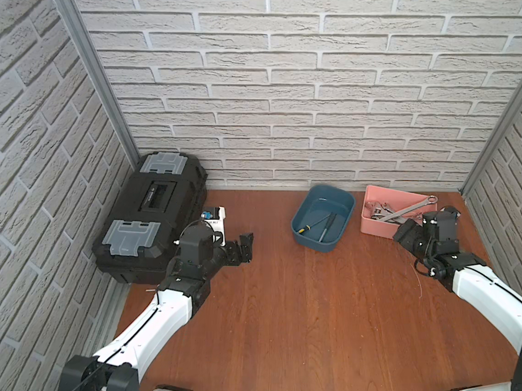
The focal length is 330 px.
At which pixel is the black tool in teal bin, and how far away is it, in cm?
(328, 217), 114.5 cm
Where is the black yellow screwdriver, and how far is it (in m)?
(306, 227), 1.104 m
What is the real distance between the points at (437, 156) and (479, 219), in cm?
28.1
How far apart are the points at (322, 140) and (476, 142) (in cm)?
51.4
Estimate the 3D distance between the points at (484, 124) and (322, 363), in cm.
88.3
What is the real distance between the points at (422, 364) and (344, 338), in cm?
20.3
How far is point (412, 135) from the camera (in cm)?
109.3
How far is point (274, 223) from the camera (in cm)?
112.8
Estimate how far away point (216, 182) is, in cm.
125.0
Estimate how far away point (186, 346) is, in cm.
87.2
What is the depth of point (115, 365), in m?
0.43
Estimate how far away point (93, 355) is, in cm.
45.0
